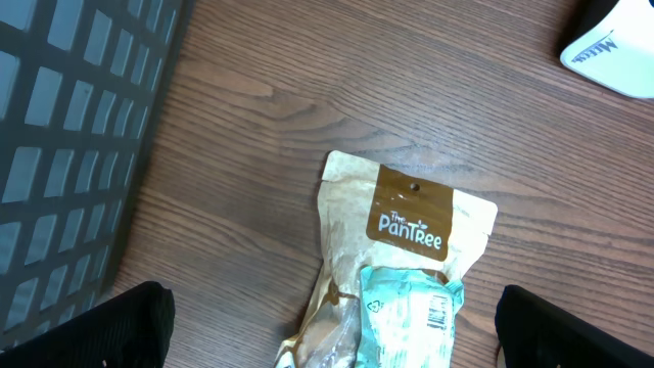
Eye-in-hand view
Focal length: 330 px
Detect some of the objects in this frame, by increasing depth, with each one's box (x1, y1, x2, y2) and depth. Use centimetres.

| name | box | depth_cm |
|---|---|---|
| gray plastic basket | [0, 0, 192, 349] | 16.9 |
| teal plastic packet | [355, 267, 464, 368] | 23.4 |
| white plastic device | [560, 0, 654, 98] | 24.5 |
| brown plastic food bag | [275, 151, 497, 368] | 25.7 |

